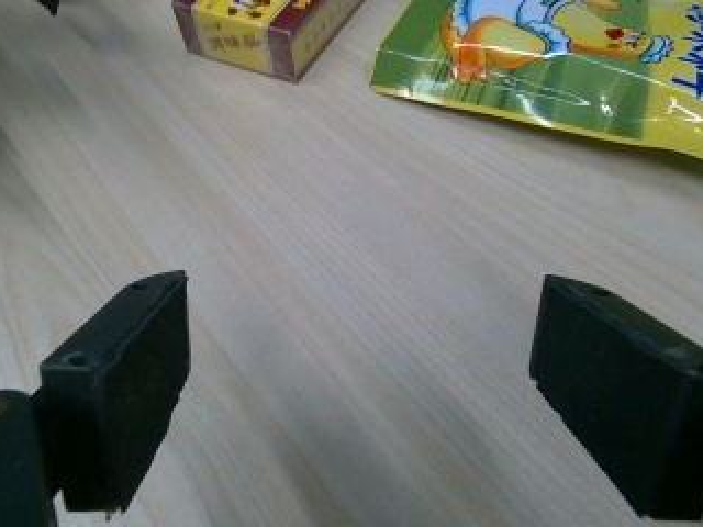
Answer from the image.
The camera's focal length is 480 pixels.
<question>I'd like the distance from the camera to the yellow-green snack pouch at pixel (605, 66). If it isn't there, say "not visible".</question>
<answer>6.9 inches.</answer>
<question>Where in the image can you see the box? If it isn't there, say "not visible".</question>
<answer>(266, 27)</answer>
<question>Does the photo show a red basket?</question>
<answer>No.</answer>
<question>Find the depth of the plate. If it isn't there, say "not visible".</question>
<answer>not visible</answer>
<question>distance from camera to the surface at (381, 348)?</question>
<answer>5.5 inches.</answer>
